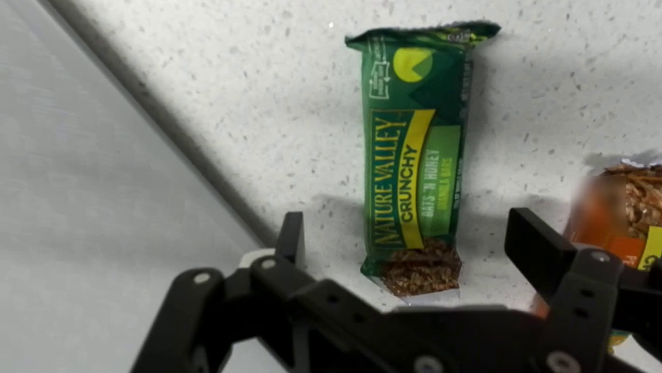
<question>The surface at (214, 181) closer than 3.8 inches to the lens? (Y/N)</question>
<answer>N</answer>
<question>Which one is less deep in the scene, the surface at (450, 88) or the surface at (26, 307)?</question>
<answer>the surface at (450, 88)</answer>
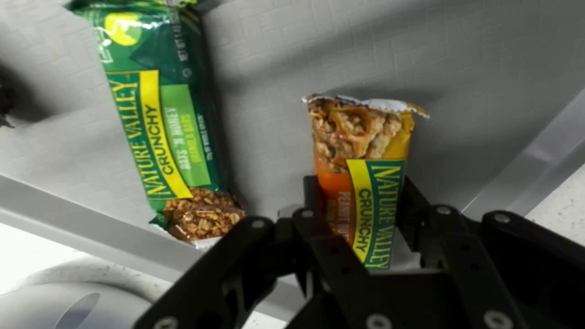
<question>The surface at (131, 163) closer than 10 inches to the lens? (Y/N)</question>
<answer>Y</answer>
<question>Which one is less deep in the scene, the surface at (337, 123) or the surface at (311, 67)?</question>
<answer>the surface at (337, 123)</answer>
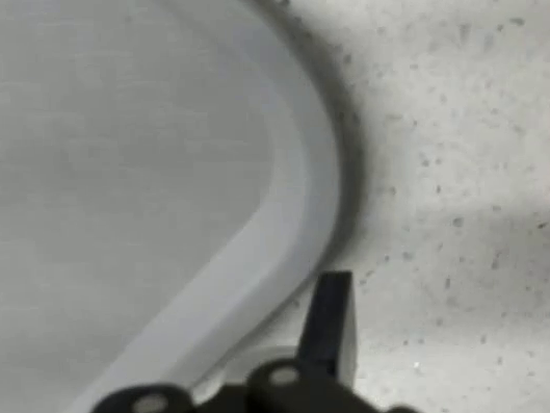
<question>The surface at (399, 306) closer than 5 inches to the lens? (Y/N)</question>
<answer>N</answer>
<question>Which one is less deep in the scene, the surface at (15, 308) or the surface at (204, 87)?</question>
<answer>the surface at (204, 87)</answer>
